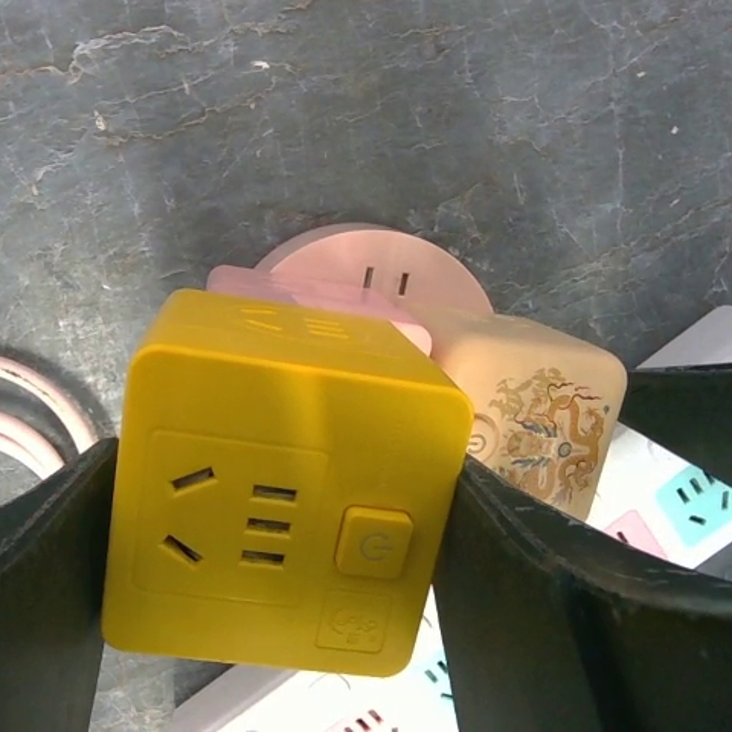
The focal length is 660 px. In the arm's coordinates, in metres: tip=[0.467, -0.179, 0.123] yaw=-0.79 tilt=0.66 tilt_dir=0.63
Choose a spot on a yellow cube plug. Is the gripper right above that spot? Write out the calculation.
Yellow cube plug: at (281, 488)
Where the gripper would land: (273, 450)
Offset right in the image ≈ -0.003 m
Offset up in the image ≈ 0.007 m (measured in the arm's xy plane; from this camera angle, the point appears below the landing spot)
Image right, in the arm's axes = (cos(yaw), sin(yaw)) = (cos(-0.79), sin(-0.79)) = (0.704, -0.710)
Image up, in the arm's axes = (-sin(yaw), cos(yaw)) = (0.710, 0.704)
Move = offset right × image right + offset up × image up = -0.003 × (0.704, -0.710) + 0.007 × (0.710, 0.704) = (0.003, 0.007) m
New position = tip + move = (0.467, -0.179) + (0.003, 0.007) = (0.470, -0.172) m
Distance to move = √(0.003² + 0.007²) = 0.008 m
Lined up (within 0.02 m)? 0.008 < 0.02, so yes
